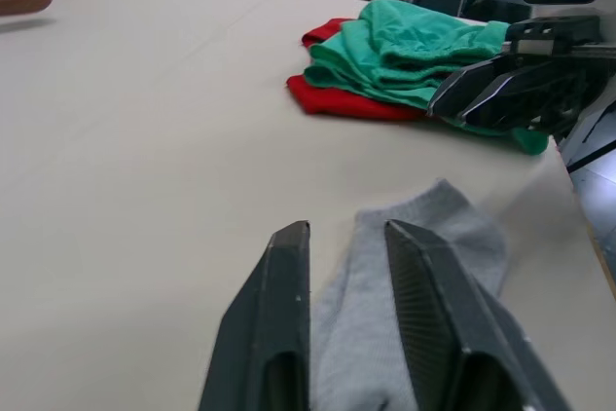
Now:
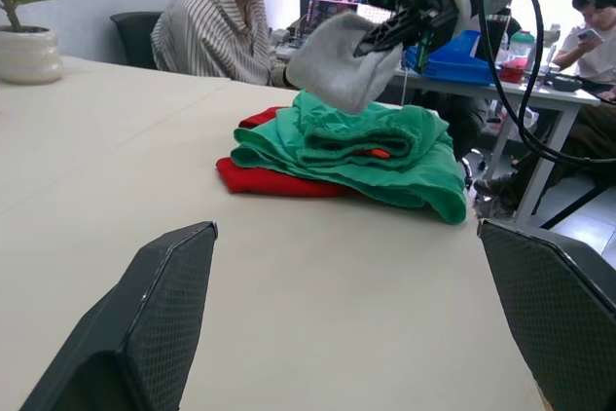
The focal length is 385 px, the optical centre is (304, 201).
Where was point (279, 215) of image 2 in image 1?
[357, 139]
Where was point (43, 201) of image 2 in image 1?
[124, 117]
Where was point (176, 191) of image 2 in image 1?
[250, 110]
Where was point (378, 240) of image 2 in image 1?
[458, 169]
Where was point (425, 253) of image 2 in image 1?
[507, 185]
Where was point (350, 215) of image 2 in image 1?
[428, 142]
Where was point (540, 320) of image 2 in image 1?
on the gripper
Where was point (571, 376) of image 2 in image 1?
on the gripper
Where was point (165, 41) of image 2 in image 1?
out of view
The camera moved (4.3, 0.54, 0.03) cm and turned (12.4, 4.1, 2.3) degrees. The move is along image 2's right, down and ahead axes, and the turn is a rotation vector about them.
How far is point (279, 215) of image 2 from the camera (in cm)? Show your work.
Match in image 1: (357, 139)
Lens distortion: small
Without the rotation = (357, 139) rotated by (-12.4, -4.1, -2.3) degrees = (328, 222)
Parallax in x = 328 - 279 = 49 px
Pixels from centre = 328 - 304 = 24 px
Depth = (focal length * move right - pixels from centre * move ahead) / parallax = (385 * 4.3 - 24 * 0.03) / 49 = (1655.5 - 0.72) / 49 = 1654.78 / 49 = 33.8 cm
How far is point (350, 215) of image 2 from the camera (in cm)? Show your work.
Match in image 1: (428, 142)
Lens distortion: small
Without the rotation = (428, 142) rotated by (-12.4, -4.1, -2.3) degrees = (396, 222)
Parallax in x = 396 - 350 = 46 px
Pixels from centre = 396 - 304 = 92 px
Depth = (focal length * move right - pixels from centre * move ahead) / parallax = (385 * 4.3 - 92 * 0.03) / 46 = (1655.5 - 2.76) / 46 = 1652.74 / 46 = 35.9 cm
